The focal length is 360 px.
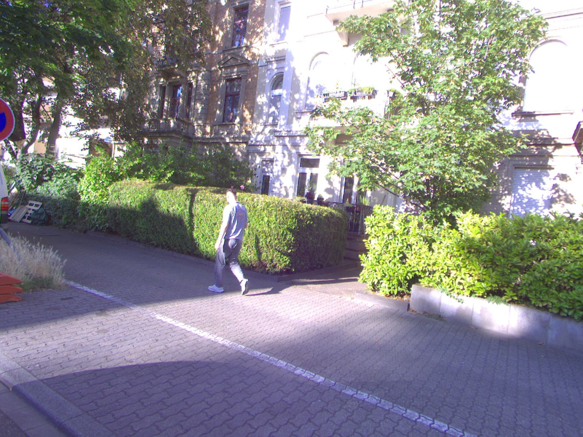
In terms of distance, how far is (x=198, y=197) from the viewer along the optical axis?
8654 millimetres

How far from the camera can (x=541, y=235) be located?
508 cm

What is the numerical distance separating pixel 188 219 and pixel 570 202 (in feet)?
37.1

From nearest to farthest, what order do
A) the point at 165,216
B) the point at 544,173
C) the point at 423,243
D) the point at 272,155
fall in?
the point at 423,243, the point at 165,216, the point at 544,173, the point at 272,155

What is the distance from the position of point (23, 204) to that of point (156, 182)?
6.32m

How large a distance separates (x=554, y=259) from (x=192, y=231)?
722 centimetres

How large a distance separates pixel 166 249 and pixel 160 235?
0.42 meters

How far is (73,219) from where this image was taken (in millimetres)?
12447

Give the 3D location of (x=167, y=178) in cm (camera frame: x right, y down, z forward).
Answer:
(-416, -128, 1236)

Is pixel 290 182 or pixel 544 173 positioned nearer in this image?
pixel 544 173

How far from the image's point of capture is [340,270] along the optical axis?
33.5 ft

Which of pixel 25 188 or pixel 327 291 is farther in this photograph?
pixel 25 188

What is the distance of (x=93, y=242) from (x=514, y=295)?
34.4 feet

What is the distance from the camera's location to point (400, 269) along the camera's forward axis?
6303 mm

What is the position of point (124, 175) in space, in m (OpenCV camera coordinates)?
(-5.23, -1.29, 11.61)

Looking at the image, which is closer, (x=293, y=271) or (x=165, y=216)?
(x=293, y=271)

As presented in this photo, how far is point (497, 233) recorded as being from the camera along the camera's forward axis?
6055 mm

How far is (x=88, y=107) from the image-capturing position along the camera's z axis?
50.1 ft

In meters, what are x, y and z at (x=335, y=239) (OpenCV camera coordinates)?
(1.18, 0.54, 9.59)

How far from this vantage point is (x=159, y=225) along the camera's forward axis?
9481mm

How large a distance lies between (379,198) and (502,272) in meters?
7.56

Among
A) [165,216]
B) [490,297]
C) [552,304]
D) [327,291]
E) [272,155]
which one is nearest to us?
[552,304]

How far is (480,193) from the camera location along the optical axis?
296 inches
